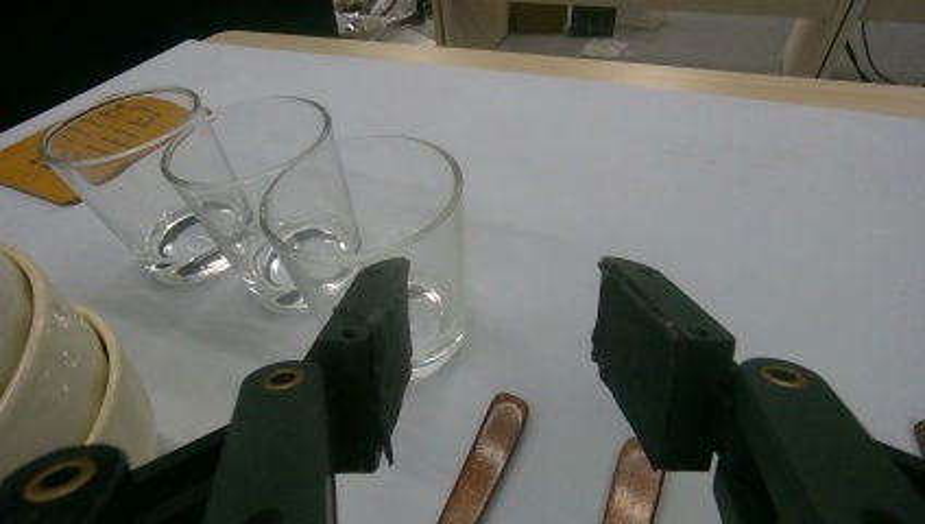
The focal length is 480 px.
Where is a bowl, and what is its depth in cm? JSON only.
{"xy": [53, 394], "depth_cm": 12.9}
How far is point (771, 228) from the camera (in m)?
0.258
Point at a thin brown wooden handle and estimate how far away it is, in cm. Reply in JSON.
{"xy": [509, 409], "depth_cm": 19.1}
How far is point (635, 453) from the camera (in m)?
0.177
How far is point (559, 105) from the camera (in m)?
0.369
